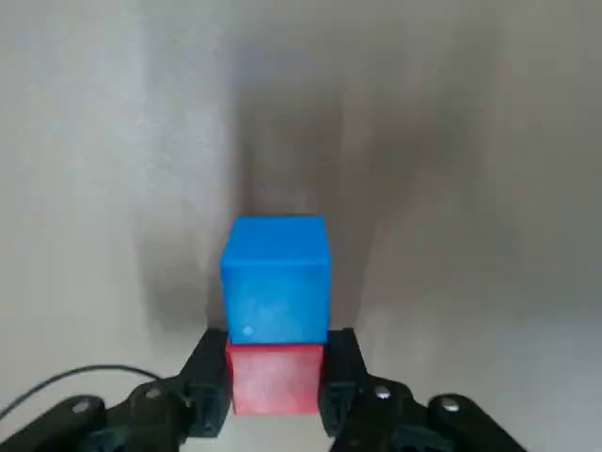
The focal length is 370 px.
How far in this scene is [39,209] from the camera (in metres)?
0.144

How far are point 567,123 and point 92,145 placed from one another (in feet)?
0.626

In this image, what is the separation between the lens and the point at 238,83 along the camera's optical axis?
13.4 centimetres

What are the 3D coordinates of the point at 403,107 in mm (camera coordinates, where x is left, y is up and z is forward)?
(-39, 48, 142)

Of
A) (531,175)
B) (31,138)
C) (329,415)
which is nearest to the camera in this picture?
(329,415)

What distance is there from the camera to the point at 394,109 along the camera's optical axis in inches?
5.59

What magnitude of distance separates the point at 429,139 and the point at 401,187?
0.073ft

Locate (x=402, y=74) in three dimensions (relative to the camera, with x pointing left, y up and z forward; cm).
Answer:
(-3.7, 5.9, 13.8)

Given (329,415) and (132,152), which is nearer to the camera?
(329,415)

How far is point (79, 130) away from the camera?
0.135m

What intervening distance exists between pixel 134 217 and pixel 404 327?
13.3cm

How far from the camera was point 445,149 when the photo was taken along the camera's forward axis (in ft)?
0.489

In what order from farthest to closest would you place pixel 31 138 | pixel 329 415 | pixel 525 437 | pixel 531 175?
pixel 525 437 > pixel 531 175 > pixel 31 138 > pixel 329 415

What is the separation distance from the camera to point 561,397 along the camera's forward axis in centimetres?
20.2

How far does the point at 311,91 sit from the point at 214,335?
9.9cm

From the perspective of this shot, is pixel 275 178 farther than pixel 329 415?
Yes

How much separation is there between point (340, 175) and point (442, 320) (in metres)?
0.090

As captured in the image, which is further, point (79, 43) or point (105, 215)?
point (105, 215)

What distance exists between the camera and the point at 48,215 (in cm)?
14.5

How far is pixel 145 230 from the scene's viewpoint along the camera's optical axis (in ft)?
0.493

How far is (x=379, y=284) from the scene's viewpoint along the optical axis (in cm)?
16.8

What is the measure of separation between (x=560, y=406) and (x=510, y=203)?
13.2 cm

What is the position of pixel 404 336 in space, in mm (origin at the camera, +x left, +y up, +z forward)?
(-50, -53, 179)
